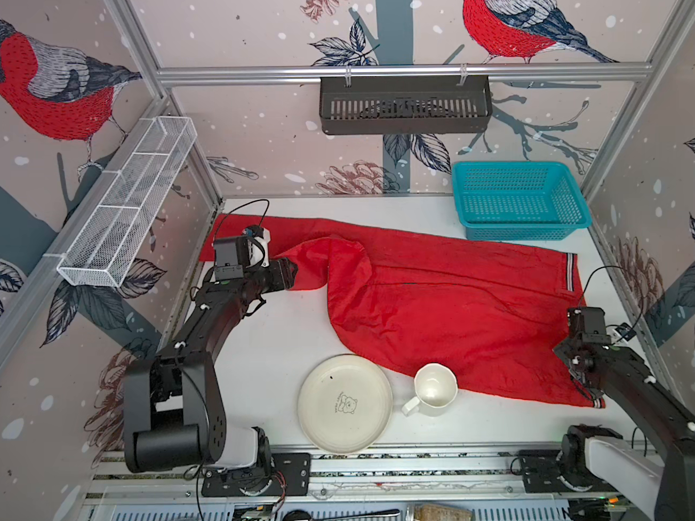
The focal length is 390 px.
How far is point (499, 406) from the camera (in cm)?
83.0
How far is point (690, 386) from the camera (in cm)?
84.9
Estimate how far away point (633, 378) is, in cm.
56.0
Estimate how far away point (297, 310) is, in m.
1.01
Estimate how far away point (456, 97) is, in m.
0.98
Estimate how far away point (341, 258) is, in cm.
99.7
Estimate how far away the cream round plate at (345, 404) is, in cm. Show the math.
Opposite edges: (302, 382), (388, 425)
Real span ≈ 20.7 cm
Span in pixels = √((388 − 302)² + (425 − 382)²) = 96 px
Depth = focal length × real span ÷ span in pixels = 390 × 20.7 ÷ 96 = 84.1 cm
